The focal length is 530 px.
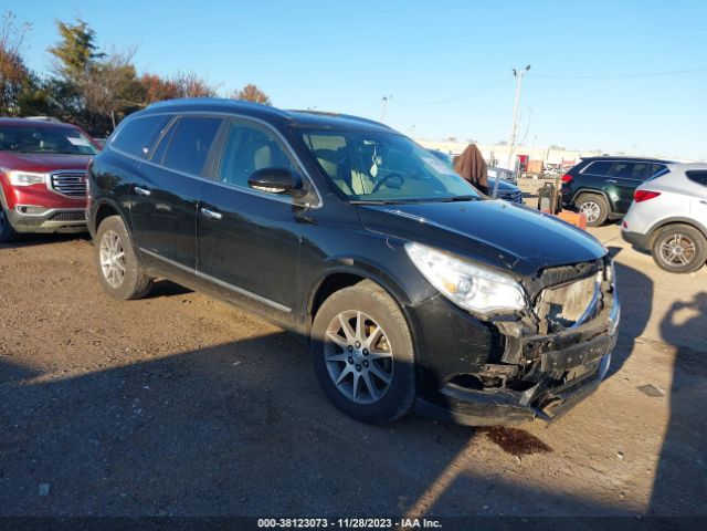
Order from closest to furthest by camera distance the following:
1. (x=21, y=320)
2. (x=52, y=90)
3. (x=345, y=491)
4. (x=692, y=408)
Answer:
(x=345, y=491) → (x=692, y=408) → (x=21, y=320) → (x=52, y=90)

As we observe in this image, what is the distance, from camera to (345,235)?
3285 mm

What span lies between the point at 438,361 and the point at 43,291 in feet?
15.1

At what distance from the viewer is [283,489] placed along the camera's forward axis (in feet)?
8.74

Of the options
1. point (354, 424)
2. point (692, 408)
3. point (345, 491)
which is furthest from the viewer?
point (692, 408)

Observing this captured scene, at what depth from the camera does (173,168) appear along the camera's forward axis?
449 cm

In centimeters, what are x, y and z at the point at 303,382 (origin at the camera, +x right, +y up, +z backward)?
(-37, -85, -382)

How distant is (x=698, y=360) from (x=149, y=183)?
5.27m

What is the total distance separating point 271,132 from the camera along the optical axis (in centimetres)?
391

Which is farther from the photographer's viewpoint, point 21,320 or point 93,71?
point 93,71

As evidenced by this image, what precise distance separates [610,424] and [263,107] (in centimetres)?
348

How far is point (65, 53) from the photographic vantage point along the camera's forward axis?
115 feet

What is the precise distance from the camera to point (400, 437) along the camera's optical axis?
126 inches

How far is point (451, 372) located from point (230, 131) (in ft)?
8.53

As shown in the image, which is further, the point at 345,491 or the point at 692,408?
the point at 692,408

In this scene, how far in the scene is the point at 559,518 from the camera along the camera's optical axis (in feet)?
8.57

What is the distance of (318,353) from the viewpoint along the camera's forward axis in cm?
349

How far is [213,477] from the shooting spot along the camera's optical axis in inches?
107

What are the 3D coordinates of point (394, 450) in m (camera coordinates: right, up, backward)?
(0.24, -1.08, -3.07)

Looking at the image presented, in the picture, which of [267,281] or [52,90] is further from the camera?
[52,90]

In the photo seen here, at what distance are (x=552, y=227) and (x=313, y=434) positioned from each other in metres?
2.12

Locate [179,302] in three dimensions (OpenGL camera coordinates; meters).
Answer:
(-1.79, -0.38, -5.40)

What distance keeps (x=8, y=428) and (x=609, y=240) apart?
11118mm
